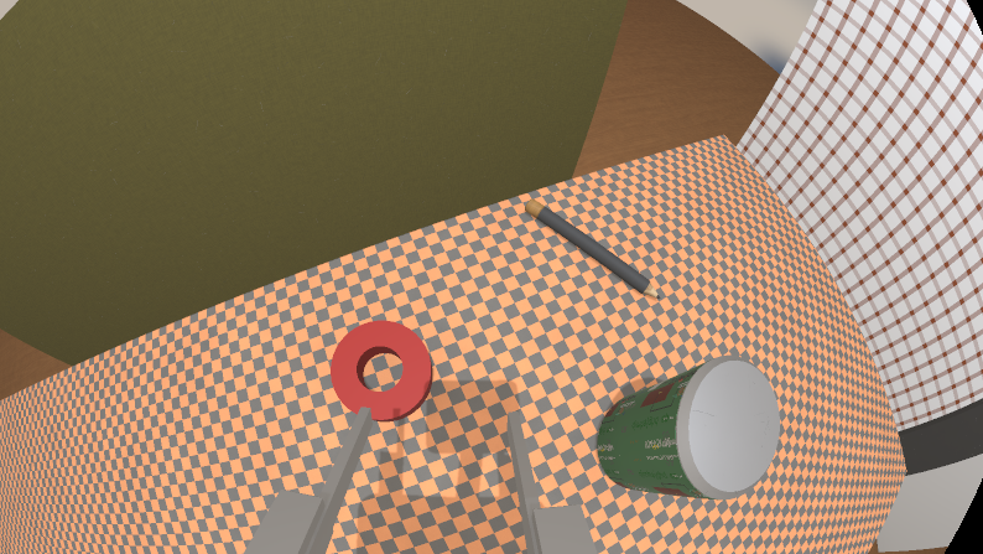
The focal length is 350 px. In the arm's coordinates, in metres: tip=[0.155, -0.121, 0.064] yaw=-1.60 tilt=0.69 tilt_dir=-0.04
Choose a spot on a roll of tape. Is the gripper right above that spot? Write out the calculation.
Roll of tape: at (369, 347)
Where the gripper would land if it went straight down: (445, 428)
Error right in the image ≈ -0.053 m
Error up in the image ≈ 0.051 m
Image right, in the arm's axes = (cos(yaw), sin(yaw)) = (cos(-1.60), sin(-1.60)) = (-0.029, -1.000)
Image up, in the arm's axes = (-sin(yaw), cos(yaw)) = (1.000, -0.029)
Move = error right * image right + error up * image up = -0.053 * (-0.029, -1.000) + 0.051 * (1.000, -0.029) = (0.053, 0.052) m
Target = tip + move = (0.155, -0.121) + (0.053, 0.052) = (0.208, -0.069) m
Length of the move = sqrt(0.053^2 + 0.052^2) = 0.074 m
Lined up (within 0.02 m)? 0.074 >= 0.02, so no
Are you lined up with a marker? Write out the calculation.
Marker: at (591, 248)
Where the gripper would land if it went straight down: (445, 428)
Error right in the image ≈ 0.118 m
Error up in the image ≈ 0.140 m
Image right, in the arm's axes = (cos(yaw), sin(yaw)) = (cos(-1.60), sin(-1.60)) = (-0.029, -1.000)
Image up, in the arm's axes = (-sin(yaw), cos(yaw)) = (1.000, -0.029)
Move = error right * image right + error up * image up = 0.118 * (-0.029, -1.000) + 0.140 * (1.000, -0.029) = (0.137, -0.122) m
Target = tip + move = (0.155, -0.121) + (0.137, -0.122) = (0.292, -0.243) m
Length of the move = sqrt(0.137^2 + (-0.122)^2) = 0.183 m
Lined up (within 0.02 m)? 0.183 >= 0.02, so no
